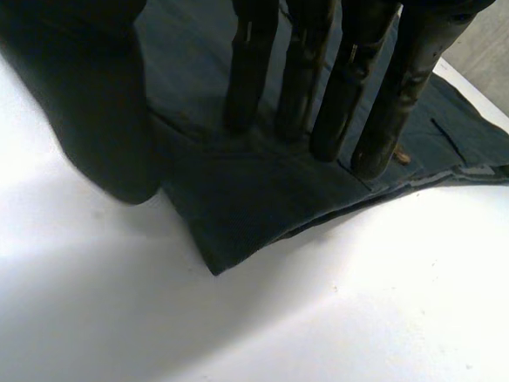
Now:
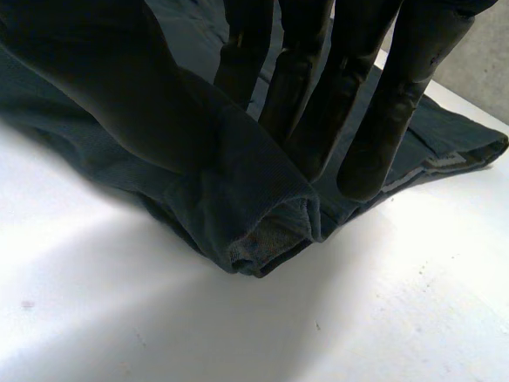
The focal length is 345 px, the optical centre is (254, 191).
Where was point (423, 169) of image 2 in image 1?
[452, 173]
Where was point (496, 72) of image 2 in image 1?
out of view
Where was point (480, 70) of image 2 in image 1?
out of view
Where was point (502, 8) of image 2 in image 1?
out of view
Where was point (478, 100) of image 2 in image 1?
out of view
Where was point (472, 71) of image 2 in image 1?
out of view
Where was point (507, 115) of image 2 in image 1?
out of view
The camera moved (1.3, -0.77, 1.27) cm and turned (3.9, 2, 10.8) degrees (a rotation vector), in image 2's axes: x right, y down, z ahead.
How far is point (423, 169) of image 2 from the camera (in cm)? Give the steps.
In image 1: (452, 173)
Lens distortion: small
Corrected for the turn = (452, 173) rotated by (-3.9, -2, -10.8) degrees = (431, 162)
Disparity in x = 431 − 423 = 8 px, too small to triangulate
Estimated depth ≈ 25.5 cm
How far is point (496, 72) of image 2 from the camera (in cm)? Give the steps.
In image 1: out of view, so can't triangulate
Estimated depth ≈ 59.0 cm
